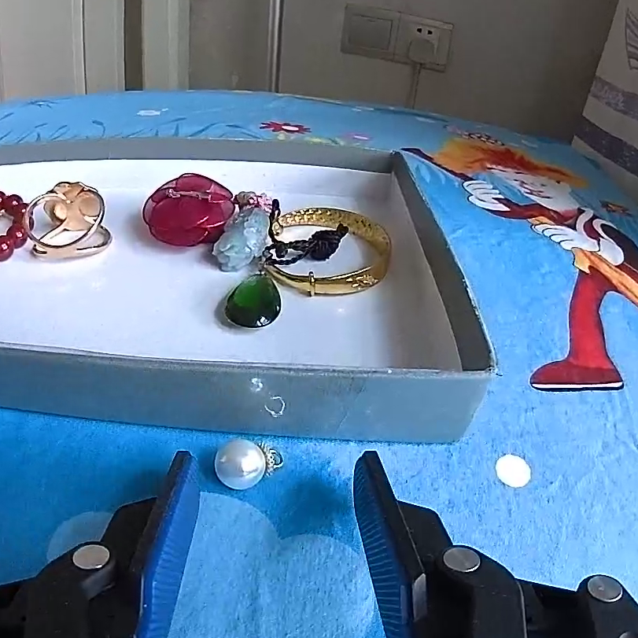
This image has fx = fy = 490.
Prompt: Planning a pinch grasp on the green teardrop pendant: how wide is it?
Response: 0.022 m

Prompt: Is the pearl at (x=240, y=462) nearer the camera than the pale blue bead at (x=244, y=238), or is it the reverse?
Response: The pearl

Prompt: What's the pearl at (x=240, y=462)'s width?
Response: 0.014 m

